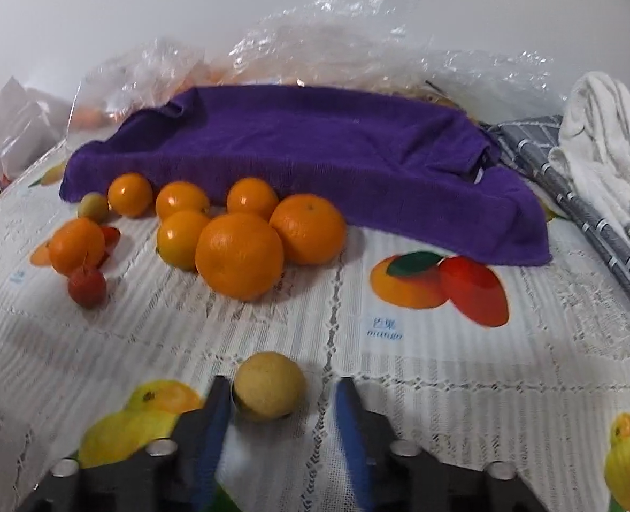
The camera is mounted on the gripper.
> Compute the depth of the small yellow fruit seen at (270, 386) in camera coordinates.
About 10.5 cm.
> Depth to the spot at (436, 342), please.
About 14.6 cm.
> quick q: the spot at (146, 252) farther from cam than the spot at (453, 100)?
No.
